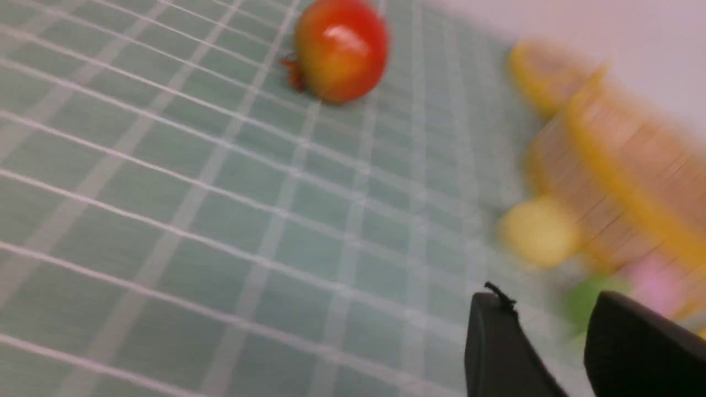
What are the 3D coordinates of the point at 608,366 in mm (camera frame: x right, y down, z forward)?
(53, 34, 104)

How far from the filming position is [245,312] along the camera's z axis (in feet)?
0.75

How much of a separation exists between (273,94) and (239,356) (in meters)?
0.22

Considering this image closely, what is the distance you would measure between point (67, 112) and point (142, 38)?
0.11 meters

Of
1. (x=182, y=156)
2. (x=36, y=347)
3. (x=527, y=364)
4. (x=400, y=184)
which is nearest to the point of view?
(x=527, y=364)

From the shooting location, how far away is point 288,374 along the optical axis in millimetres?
217

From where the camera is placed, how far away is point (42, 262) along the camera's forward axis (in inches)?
8.05

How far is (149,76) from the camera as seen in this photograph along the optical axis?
325mm

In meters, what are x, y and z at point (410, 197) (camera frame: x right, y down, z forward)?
(0.039, -0.005, 0.348)

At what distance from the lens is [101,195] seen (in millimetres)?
241

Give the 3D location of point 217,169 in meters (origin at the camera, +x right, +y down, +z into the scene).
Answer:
(-0.080, -0.020, 0.288)

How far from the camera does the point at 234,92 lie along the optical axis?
0.35 meters

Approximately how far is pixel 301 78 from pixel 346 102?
1.54 inches

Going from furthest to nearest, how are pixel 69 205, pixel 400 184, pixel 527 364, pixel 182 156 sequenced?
pixel 400 184 → pixel 182 156 → pixel 69 205 → pixel 527 364

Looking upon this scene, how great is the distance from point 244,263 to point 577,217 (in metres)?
0.29

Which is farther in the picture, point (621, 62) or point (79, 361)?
point (621, 62)

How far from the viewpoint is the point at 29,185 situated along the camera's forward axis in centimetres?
22.8

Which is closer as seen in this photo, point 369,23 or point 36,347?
point 36,347

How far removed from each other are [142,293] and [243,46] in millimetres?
252

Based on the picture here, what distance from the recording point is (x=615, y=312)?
0.10 metres

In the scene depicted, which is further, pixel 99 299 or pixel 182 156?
pixel 182 156

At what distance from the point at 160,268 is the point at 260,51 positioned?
0.782ft

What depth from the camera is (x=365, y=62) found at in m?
0.36
